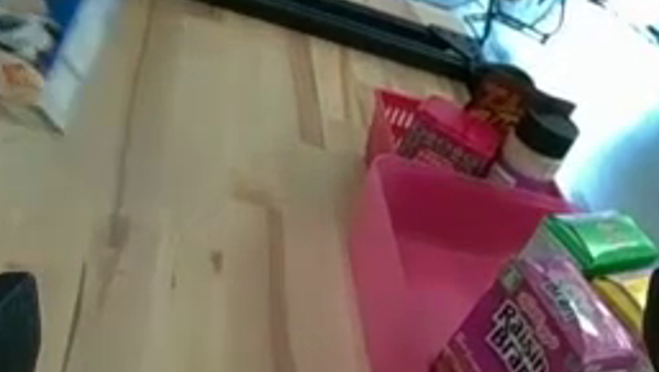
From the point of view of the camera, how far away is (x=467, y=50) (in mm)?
942

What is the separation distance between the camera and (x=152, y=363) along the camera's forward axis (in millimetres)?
463

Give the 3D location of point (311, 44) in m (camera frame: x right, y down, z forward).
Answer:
(-0.019, -0.144, 0.852)

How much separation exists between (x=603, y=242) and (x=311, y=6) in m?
0.478

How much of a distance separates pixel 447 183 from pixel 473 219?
0.141 ft

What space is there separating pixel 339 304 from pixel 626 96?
3.189 meters

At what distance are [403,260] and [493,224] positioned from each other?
0.258 feet

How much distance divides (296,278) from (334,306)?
1.28 inches

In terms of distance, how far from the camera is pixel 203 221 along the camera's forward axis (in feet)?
1.887

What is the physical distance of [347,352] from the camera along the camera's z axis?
53.3 centimetres

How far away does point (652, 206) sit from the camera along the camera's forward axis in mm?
2798

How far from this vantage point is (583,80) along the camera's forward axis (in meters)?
3.417

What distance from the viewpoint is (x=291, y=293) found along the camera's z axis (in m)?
0.552

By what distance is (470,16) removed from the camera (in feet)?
10.816

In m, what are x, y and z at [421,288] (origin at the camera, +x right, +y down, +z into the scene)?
(0.066, 0.074, 0.611)

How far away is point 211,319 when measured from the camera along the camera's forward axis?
507 millimetres

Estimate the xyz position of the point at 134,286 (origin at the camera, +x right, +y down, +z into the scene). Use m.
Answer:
(-0.119, 0.060, 0.502)
